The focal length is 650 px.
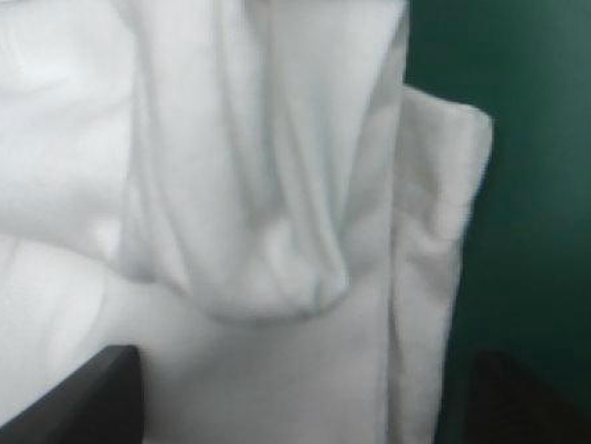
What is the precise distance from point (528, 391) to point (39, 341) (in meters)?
0.095

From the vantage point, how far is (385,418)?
0.122 metres

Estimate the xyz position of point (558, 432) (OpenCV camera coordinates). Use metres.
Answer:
(0.036, 0.029, 0.090)

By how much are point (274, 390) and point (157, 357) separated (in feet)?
0.074

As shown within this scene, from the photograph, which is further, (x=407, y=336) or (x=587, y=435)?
(x=407, y=336)

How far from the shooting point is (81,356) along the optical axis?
5.07 inches

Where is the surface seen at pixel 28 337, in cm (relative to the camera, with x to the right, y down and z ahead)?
(-5.5, 2.4, 13.7)

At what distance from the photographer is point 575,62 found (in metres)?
0.111

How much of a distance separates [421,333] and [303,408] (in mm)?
27

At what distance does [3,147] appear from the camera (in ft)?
0.416

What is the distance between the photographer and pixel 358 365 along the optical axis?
0.121 meters

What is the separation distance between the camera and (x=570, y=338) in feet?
0.382

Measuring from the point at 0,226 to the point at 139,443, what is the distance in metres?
0.053

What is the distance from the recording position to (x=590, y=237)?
0.112 metres

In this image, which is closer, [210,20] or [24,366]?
[210,20]

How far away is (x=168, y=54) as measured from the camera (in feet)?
0.313

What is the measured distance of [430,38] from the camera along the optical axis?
12.4 centimetres

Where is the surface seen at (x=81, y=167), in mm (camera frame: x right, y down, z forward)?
(-39, -10, 120)

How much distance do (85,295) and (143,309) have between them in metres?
0.018

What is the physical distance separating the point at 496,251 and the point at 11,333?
10.0cm

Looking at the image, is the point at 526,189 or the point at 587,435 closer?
the point at 587,435
